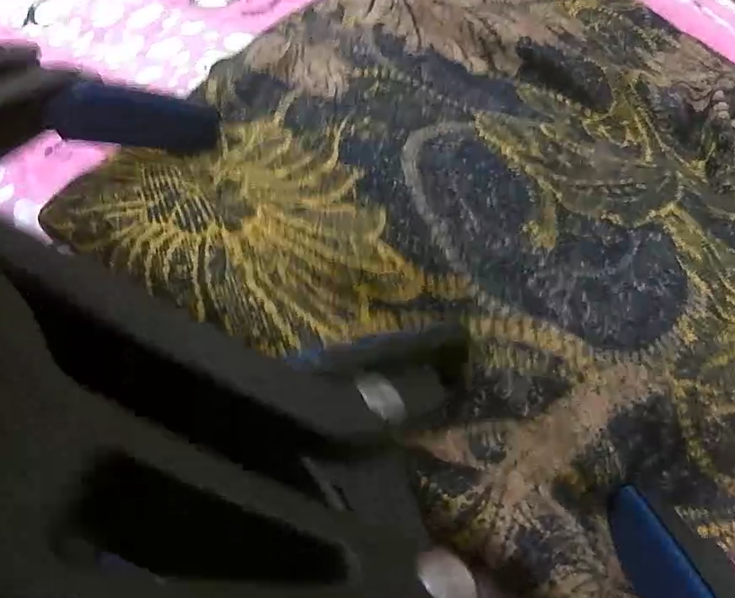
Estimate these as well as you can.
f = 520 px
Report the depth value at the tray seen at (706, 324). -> This photo doesn't show any tray.
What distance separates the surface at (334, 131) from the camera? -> Approx. 16.0 centimetres.
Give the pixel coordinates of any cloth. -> (589, 181)
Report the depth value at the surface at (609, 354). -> Approx. 11.9 centimetres.
